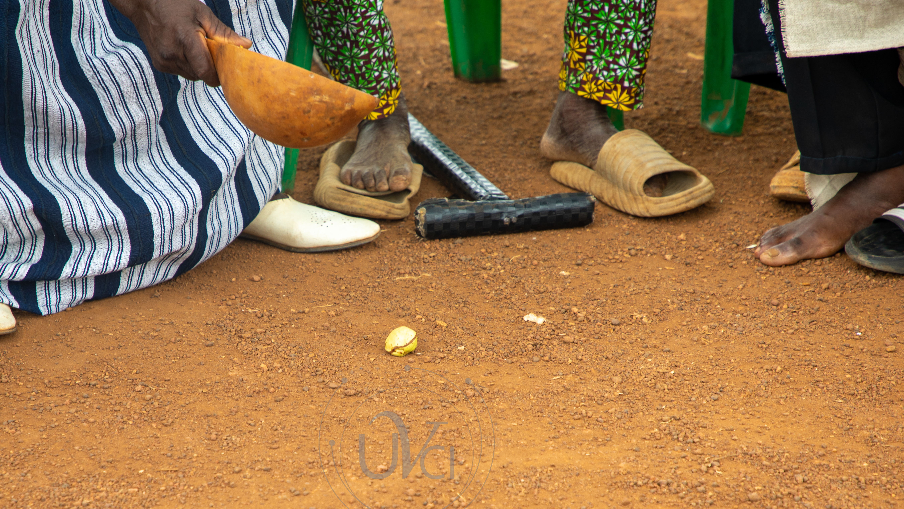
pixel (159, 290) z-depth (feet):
5.3
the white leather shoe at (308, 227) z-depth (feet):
5.7
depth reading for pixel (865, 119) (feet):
5.3
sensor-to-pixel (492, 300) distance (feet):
5.3
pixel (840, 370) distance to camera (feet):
4.6
